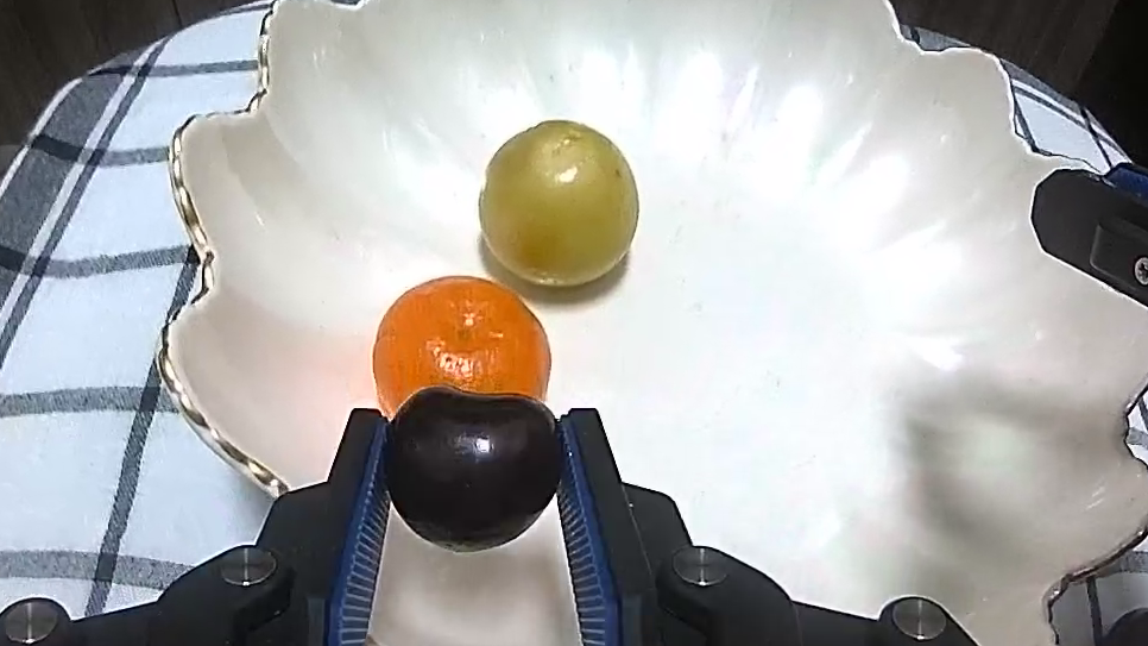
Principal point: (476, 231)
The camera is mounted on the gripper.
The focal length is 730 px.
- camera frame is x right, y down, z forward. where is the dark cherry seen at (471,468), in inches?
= (0.0, 1.3, 4.2)
